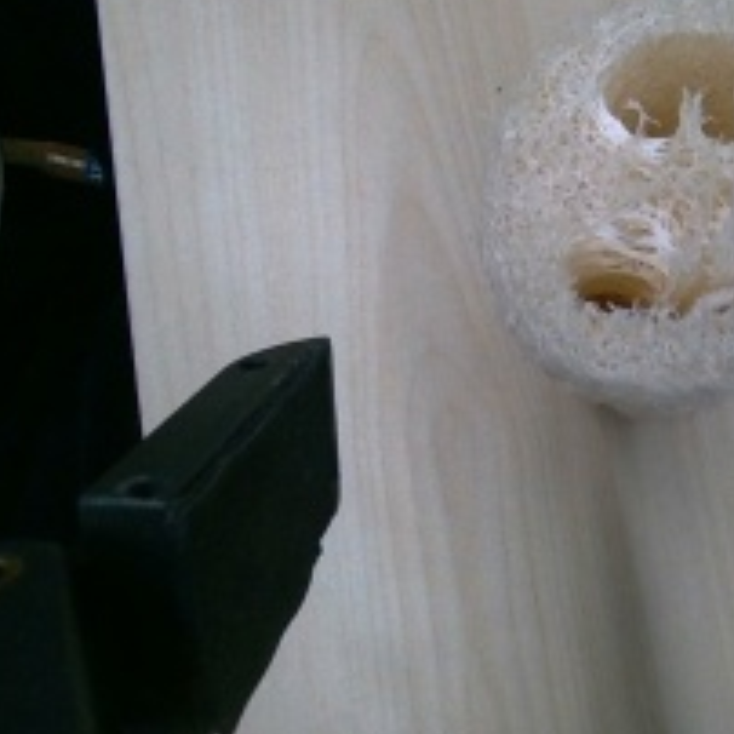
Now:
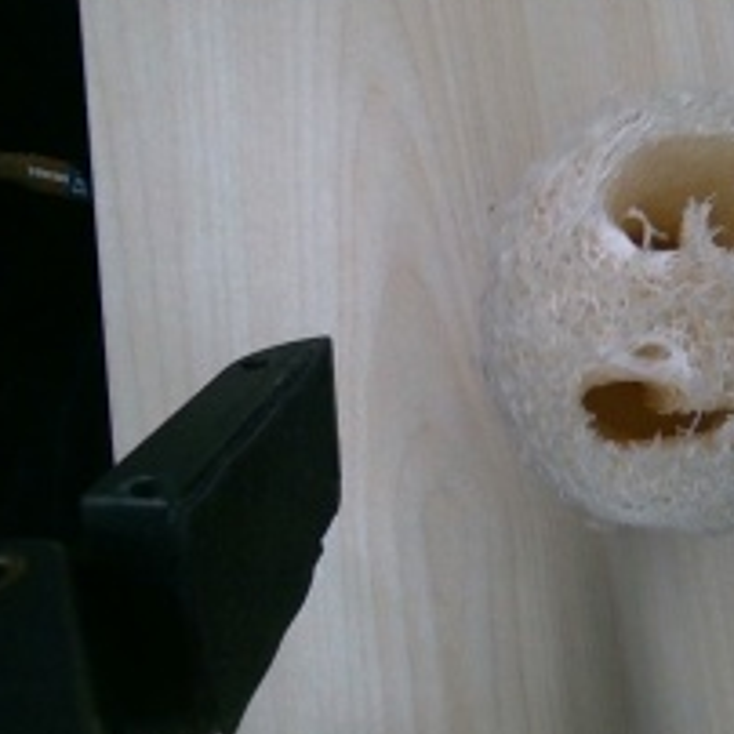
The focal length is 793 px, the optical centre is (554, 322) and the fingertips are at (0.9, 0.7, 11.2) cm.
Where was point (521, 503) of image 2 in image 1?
[527, 419]
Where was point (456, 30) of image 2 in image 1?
out of view
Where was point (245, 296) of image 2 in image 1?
[258, 235]
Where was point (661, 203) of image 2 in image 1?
[657, 98]
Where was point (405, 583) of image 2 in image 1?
[419, 501]
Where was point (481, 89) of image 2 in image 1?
[478, 32]
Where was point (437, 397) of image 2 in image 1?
[443, 321]
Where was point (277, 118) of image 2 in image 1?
[282, 66]
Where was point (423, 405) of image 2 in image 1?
[430, 329]
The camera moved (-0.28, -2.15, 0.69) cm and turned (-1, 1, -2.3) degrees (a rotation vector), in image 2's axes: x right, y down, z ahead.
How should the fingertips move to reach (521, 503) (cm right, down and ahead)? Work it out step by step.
Same point in image 1: (527, 419)
Lens distortion: small
Without the rotation = (527, 419) rotated by (1, -1, 2.3) degrees = (510, 404)
Shift in y = 404 - 503 = -99 px
Pixels from centre = 404 - 322 = 82 px
Depth = (focal length * move down - pixels from centre * move ahead) / shift = (793 * (-2.15) - 82 * 0.69) / (-99) = (-1704.95 - 56.58) / (-99) = -1761.53 / (-99) = 17.8 cm
Right of the camera = (x - centre x) * depth / focal length = (521 - 554) * 17.8 / 793 = -0.7 cm
Down from the camera = (y - centre y) * depth / focal length = (503 - 322) * 17.8 / 793 = 4.1 cm
Offset = (right, down, depth) - fingertips = (-0.7, 4.1, 17.8) - (0.9, 0.7, 11.2) = (-1.6, 3.4, 6.6) cm
Is that point where the fingertips would close? no
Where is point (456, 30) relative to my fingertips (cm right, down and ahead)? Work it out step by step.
Same point in image 1: out of view, so can't triangulate
Estimated depth ≈ 19.2 cm
Right of the camera = (x - centre x) * depth / focal length = (456 - 554) * 19.2 / 793 = -2.4 cm
Down from the camera = (y - centre y) * depth / focal length = (30 - 322) * 19.2 / 793 = -7.1 cm
Offset = (right, down, depth) - fingertips = (-2.4, -7.1, 19.2) - (0.9, 0.7, 11.2) = (-3.3, -7.8, 8.0) cm
Is that point where the fingertips would close? no
